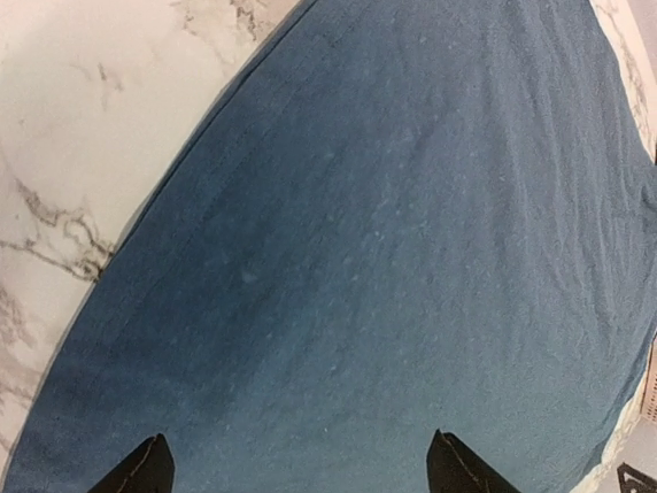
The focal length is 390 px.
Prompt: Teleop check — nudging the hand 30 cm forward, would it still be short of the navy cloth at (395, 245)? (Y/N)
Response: N

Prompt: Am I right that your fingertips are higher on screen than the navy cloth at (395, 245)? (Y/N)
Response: N

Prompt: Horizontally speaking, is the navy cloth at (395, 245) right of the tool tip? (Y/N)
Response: Y

